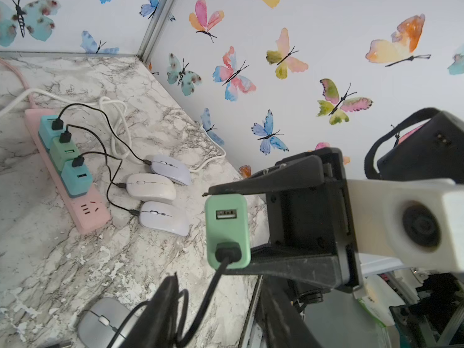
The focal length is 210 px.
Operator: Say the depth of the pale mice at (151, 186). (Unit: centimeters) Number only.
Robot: 44
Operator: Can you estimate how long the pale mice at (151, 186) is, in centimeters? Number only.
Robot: 11
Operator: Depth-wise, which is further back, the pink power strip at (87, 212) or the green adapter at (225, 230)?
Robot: pink power strip
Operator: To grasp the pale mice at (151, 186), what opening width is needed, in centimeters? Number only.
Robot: 6
